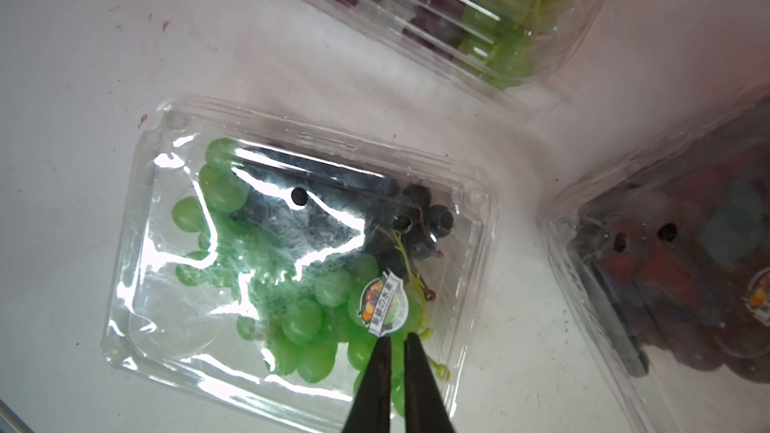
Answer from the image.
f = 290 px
the purple-grape box at (717, 263) distance from fingertips ... 13.3 centimeters.
the round sticker at (381, 303) distance along gripper axis ... 3.6 centimeters.
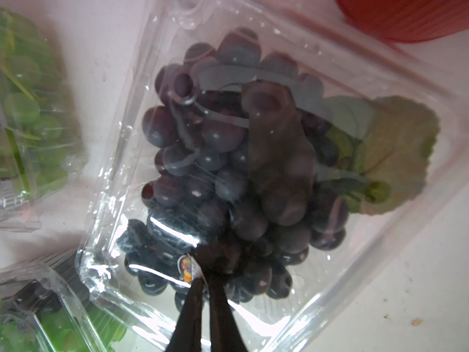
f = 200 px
the small round sticker at (187, 267) distance from fingertips ... 1.4 centimeters.
